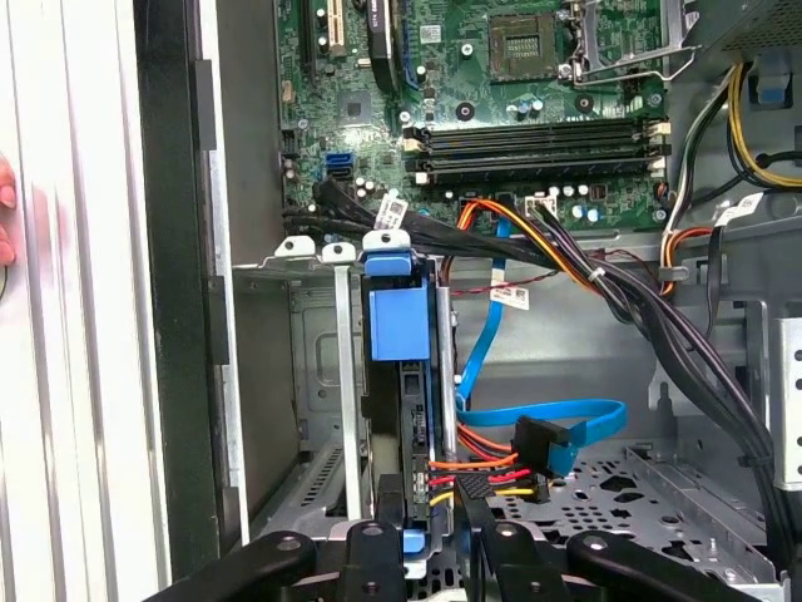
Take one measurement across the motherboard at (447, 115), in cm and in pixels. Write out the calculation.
True span ~ 24.4 cm
Edge pixels: (282, 115), (664, 115)
Span in pixels = 664 - 282 = 382 px
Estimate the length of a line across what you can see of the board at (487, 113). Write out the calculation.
True span ~ 24.2 cm
Edge pixels: (282, 111), (663, 116)
Span in pixels = sqrt((663 - 282)**2 + (116 - 111)**2) = 381 px
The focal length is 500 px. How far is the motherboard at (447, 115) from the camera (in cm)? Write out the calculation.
Depth = focal length * true span / span in pixels = 500 * 24.4 / 382 = 31.9 cm
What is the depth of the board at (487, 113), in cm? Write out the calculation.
Depth = focal length * true span / span in pixels = 500 * 24.2 / 381 = 31.8 cm
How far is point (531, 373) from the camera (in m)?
0.34
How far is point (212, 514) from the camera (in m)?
0.17
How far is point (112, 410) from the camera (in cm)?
36.1
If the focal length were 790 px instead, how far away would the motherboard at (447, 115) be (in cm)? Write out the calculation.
Depth = focal length * true span / span in pixels = 790 * 24.4 / 382 = 50.5 cm
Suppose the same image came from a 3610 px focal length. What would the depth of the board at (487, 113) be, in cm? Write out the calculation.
Depth = focal length * true span / span in pixels = 3610 * 24.2 / 381 = 229.3 cm
